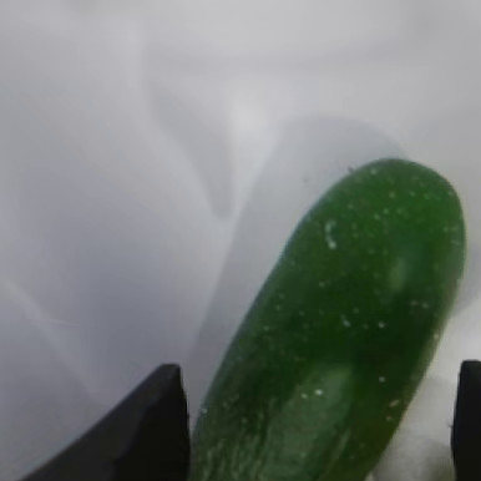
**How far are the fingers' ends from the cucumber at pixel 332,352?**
About 0.012 meters.

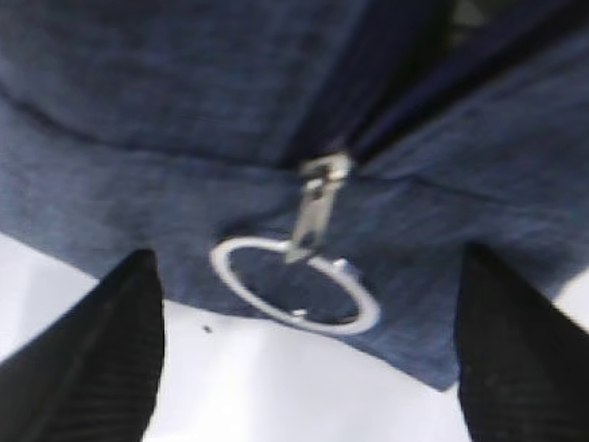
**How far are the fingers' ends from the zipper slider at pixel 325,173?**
About 0.033 meters.

